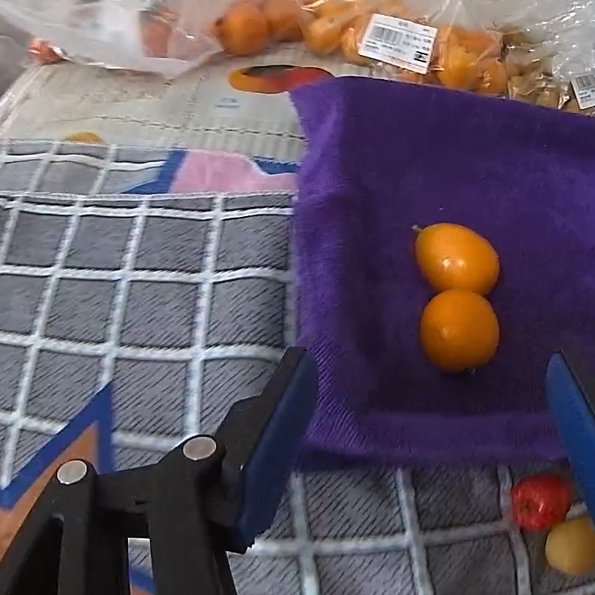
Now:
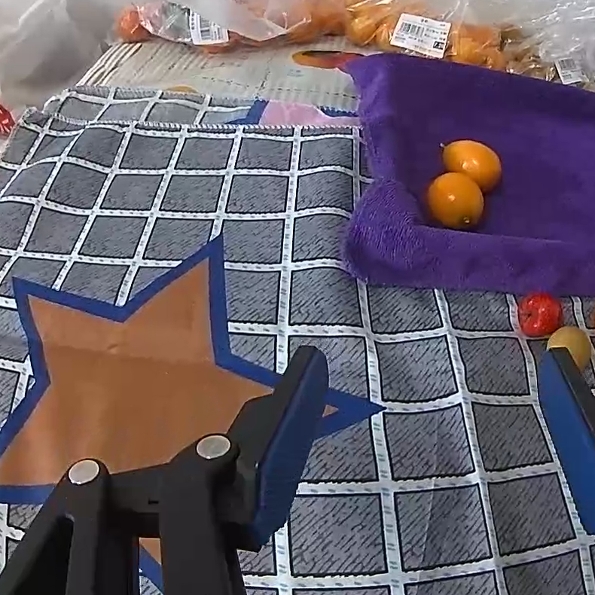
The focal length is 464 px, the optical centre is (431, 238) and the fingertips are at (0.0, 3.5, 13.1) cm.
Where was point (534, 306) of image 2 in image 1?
[535, 499]
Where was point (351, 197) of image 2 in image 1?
[282, 322]
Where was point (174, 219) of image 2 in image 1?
[58, 353]
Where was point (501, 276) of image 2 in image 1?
[492, 453]
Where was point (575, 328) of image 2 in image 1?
[584, 522]
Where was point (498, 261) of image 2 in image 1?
[488, 443]
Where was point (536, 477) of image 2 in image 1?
out of view
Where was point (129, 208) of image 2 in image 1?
[11, 329]
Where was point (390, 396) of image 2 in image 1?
out of view
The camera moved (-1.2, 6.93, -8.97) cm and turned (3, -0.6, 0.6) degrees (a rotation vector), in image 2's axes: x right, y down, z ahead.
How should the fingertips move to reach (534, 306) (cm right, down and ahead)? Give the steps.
In image 1: (535, 499)
Lens distortion: too large to triangulate
Depth ≈ 23.3 cm
Right of the camera ≈ 5.3 cm
Down from the camera ≈ 3.5 cm
Offset = (right, down, depth) - fingertips = (5.3, 3.5, 23.3) - (0.0, 3.5, 13.1) = (5.3, 0.0, 10.2) cm
Between the fingers? no
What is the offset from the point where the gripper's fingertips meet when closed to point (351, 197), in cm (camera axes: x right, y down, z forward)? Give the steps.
In image 1: (282, 322)
Lens distortion: small
With the camera's turn undone = (282, 322) rotated by (-3, 0.6, -0.6) degrees = (287, 349)
Disparity in y = 349 - 197 = 152 px
Pixels from centre = 349 - 238 = 111 px
Depth = (focal length · move down - pixels from centre · move ahead) / disparity = (464 · 6.93 - 111 · (-8.97)) / 152 = (3215.52 - (-995.67)) / 152 = 4211.19 / 152 = 27.7 cm
Right of the camera = (x - centre x) · depth / focal length = (351 - 431) · 27.7 / 464 = -4.8 cm
Down from the camera = (y - centre y) · depth / focal length = (197 - 238) · 27.7 / 464 = -2.4 cm
Offset = (right, down, depth) - fingertips = (-4.8, -2.4, 27.7) - (0.0, 3.5, 13.1) = (-4.8, -5.9, 14.6) cm
Between the fingers? no
